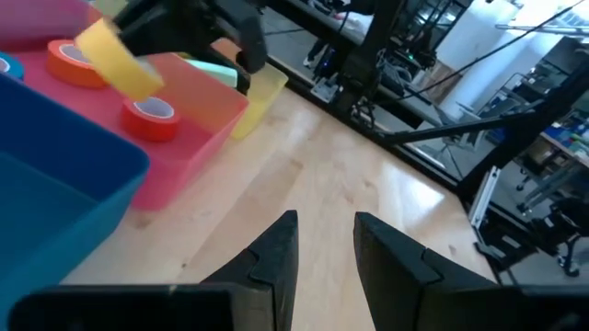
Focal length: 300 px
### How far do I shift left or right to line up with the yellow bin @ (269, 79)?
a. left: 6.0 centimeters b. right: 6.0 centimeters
a

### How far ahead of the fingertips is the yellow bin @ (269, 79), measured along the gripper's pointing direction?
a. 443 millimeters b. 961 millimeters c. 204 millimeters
a

